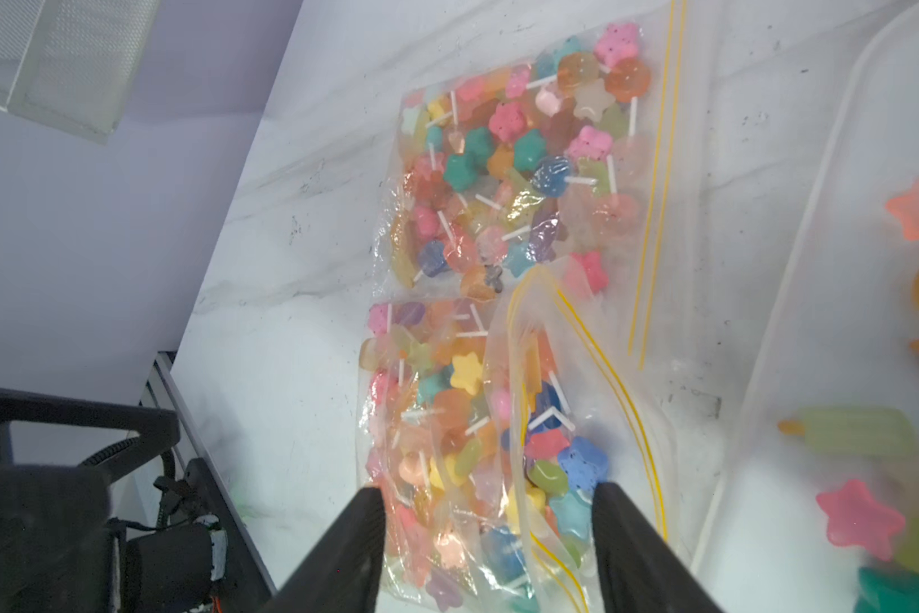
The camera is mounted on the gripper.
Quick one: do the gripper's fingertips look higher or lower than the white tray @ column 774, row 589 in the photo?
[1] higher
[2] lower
1
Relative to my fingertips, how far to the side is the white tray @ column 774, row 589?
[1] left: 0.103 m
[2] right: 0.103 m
2
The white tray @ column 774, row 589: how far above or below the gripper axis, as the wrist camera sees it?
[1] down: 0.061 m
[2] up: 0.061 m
1
